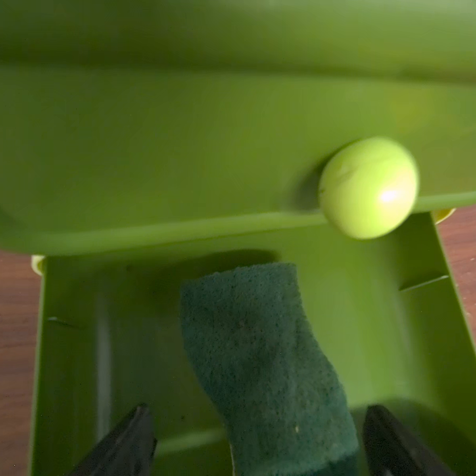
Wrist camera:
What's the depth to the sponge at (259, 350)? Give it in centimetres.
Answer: ~12cm
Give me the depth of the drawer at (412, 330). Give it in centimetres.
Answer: ~17cm
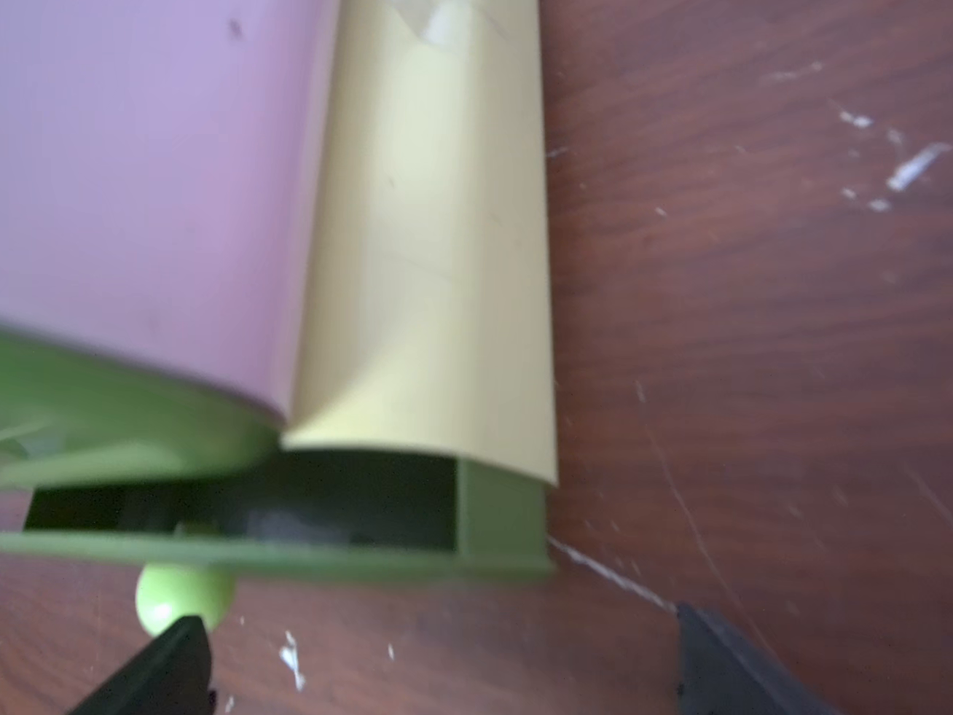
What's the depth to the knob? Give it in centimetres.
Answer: ~13cm
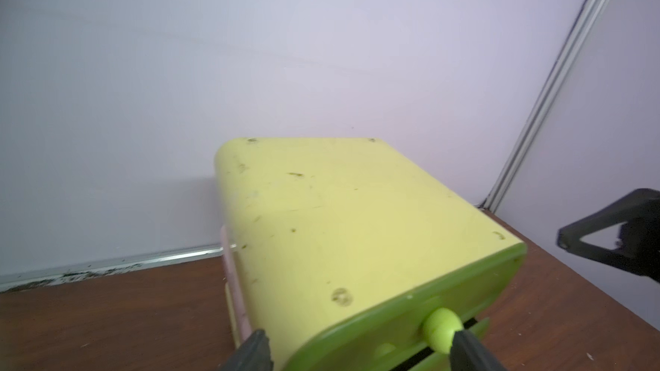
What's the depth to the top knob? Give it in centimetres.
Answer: ~14cm
